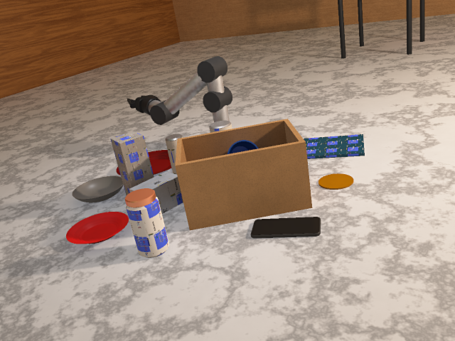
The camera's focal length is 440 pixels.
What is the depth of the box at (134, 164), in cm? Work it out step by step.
Actual size ≈ 13.8 cm
Edges: (126, 134), (139, 183)
Size in pixels = √((139 - 126)² + (183 - 134)²) = 51 px
Depth = focal length · actual size / size in pixels = 440 · 13.8 / 51 = 119.1 cm
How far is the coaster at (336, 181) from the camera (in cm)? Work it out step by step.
Actual size ≈ 8.9 cm
Edges: (318, 181), (353, 181)
Size in pixels = 353 - 318 = 35 px
Depth = focal length · actual size / size in pixels = 440 · 8.9 / 35 = 111.9 cm
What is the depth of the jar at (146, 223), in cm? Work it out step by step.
Actual size ≈ 15.1 cm
Edges: (138, 190), (155, 257)
Size in pixels = √((155 - 138)² + (257 - 190)²) = 69 px
Depth = focal length · actual size / size in pixels = 440 · 15.1 / 69 = 96.3 cm
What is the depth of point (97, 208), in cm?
127.2
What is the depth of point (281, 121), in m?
1.180
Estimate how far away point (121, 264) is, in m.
0.977
